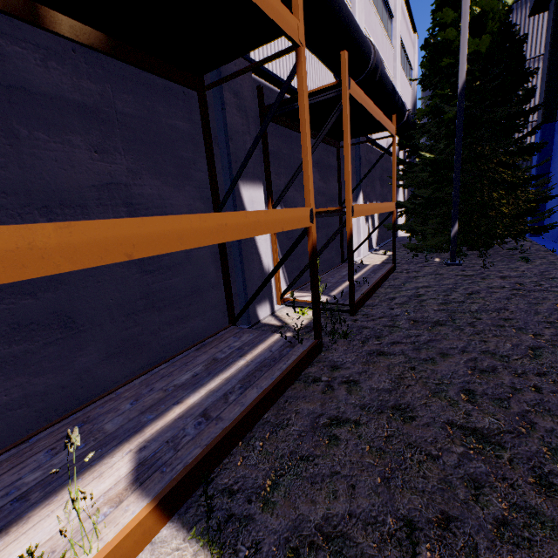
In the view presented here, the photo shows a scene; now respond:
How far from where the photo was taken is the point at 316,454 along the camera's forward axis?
8.51ft

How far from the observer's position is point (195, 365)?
3.96 metres

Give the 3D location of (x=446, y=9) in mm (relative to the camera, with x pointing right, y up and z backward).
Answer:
(6763, 10873, -11242)

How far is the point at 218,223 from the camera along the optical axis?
242 cm

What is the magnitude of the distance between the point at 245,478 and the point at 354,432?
44.6 inches

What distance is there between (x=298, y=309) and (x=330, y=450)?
398cm

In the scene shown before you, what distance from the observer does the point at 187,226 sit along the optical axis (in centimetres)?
214

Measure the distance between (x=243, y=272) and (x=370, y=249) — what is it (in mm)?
10119

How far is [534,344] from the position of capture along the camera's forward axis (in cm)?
411

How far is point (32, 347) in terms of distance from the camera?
9.55 ft

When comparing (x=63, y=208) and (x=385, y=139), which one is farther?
(x=385, y=139)

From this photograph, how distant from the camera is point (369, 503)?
83.7 inches

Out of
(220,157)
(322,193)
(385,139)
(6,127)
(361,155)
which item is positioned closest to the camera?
(6,127)

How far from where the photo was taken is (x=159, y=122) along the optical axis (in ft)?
13.1

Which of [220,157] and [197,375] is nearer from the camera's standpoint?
[197,375]

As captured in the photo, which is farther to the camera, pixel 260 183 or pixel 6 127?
pixel 260 183

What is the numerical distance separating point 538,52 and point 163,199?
2116 cm

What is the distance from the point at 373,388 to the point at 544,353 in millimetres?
2563

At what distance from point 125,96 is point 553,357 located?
260 inches

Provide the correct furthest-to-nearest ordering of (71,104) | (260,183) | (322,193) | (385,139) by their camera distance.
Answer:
(385,139) → (322,193) → (260,183) → (71,104)

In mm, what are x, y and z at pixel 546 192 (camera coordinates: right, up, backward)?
(9234, 2998, -9641)

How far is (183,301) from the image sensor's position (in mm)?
4500

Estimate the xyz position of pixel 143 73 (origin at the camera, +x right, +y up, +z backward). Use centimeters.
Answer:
(-183, 278, -377)
